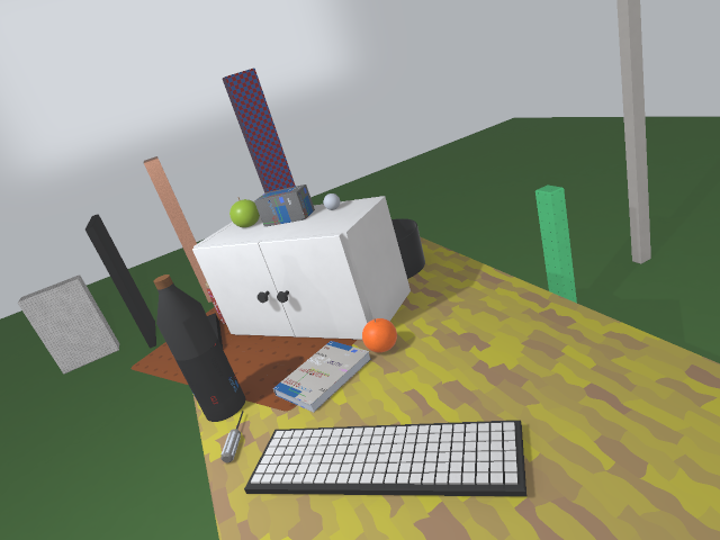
the book at pixel x=322, y=375 range from camera ... 39.0 inches
the bottle at pixel x=197, y=352 camera distance ... 36.2 inches
pixel x=251, y=253–the bottle at pixel x=197, y=352 distance ... 11.4 inches
pixel x=485, y=486 distance to camera ... 25.9 inches
